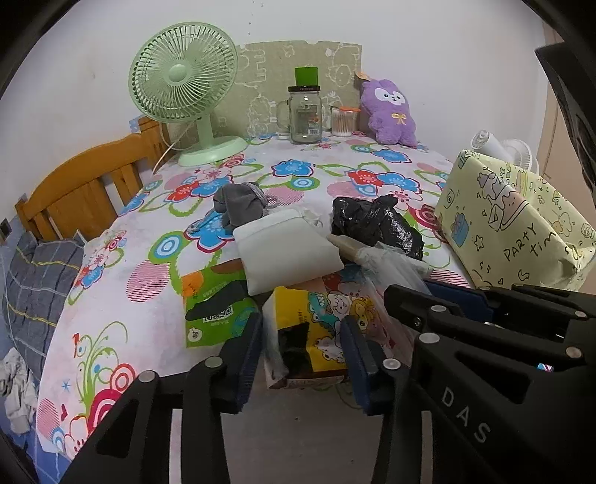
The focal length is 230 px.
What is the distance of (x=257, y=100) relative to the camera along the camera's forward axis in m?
0.50

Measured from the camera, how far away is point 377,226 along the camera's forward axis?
0.20m

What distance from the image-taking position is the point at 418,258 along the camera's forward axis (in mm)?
188

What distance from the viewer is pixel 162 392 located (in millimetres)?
60

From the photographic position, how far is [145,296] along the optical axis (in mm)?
182

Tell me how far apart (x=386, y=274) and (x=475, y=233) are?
11.1cm

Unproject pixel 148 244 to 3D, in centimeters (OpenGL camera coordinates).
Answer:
(-18.7, 2.0, -23.9)

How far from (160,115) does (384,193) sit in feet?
1.40

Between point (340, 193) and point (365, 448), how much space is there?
28.4 centimetres

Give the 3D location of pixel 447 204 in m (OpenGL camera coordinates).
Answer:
(0.158, 0.060, -0.205)

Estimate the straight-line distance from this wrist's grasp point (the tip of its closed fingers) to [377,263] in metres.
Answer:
0.06

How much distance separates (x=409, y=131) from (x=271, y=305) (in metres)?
0.58

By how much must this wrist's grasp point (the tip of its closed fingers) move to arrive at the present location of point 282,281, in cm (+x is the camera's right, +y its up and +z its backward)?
(-1.2, 2.0, -2.5)

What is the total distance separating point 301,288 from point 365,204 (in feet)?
0.35

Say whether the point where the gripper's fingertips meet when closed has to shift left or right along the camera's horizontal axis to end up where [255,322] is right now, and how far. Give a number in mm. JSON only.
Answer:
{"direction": "left", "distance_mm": 20}

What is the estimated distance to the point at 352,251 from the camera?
0.18 metres

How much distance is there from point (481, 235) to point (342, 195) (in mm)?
183

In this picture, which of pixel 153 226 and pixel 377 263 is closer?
pixel 377 263

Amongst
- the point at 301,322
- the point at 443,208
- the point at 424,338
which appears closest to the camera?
the point at 424,338

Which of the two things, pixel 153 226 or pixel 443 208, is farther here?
pixel 153 226

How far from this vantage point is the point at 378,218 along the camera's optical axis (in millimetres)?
197

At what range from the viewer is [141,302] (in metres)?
0.18

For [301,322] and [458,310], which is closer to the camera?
[458,310]

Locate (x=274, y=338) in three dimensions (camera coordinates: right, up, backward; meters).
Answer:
(-0.012, -0.036, -0.101)

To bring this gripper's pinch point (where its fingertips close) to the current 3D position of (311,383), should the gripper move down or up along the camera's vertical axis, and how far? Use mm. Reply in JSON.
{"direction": "down", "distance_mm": 23}

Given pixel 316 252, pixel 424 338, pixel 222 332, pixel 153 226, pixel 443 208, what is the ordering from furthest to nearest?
pixel 153 226 → pixel 443 208 → pixel 316 252 → pixel 222 332 → pixel 424 338

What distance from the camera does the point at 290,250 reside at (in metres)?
0.17
